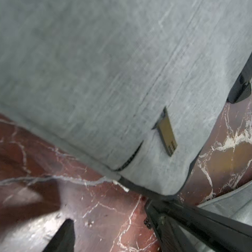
Input: Depth estimate for pixel (29,157), please.
A) 8.5 centimetres B) 4.5 centimetres
Output: A
Input: How far is pixel (215,152) from where the picture was taken?
A) 96.7 centimetres B) 209.8 centimetres C) 20.5 centimetres D) 44.6 centimetres
Output: C
Input: Judge whether pixel (241,104) lies more than 12 centimetres away from the camera.
A) No B) Yes
Output: B
Input: Need to know if pixel (235,100) is further from the camera than pixel (206,63).
A) No B) Yes
Output: B
